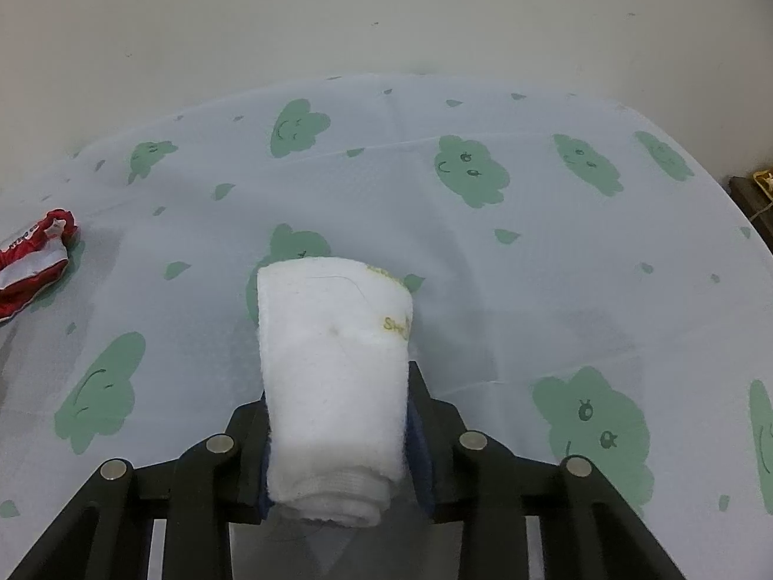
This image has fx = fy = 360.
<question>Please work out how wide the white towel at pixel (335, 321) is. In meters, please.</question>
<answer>Probably around 0.038 m.</answer>
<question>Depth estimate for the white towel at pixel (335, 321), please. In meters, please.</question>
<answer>0.104 m from the camera.</answer>
